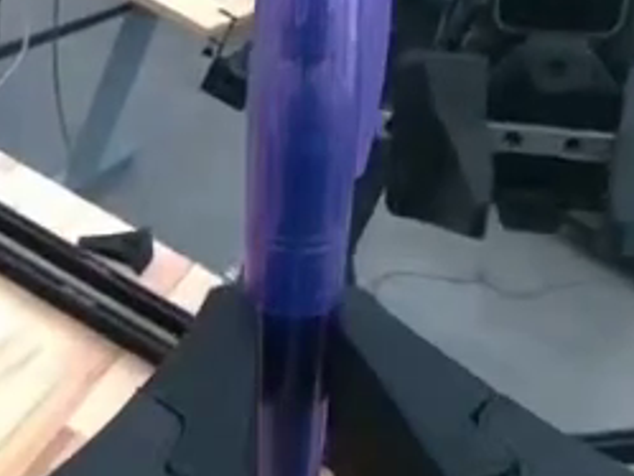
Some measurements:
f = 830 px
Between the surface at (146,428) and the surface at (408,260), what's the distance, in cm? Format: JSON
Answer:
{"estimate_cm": 322}
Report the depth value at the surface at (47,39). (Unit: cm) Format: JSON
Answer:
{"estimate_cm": 329}
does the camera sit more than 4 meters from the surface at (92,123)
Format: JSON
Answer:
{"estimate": false}
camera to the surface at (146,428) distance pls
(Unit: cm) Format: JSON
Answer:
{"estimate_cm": 7}
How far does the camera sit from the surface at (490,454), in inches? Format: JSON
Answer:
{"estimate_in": 3}
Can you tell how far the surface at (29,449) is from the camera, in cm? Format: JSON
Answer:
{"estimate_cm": 62}
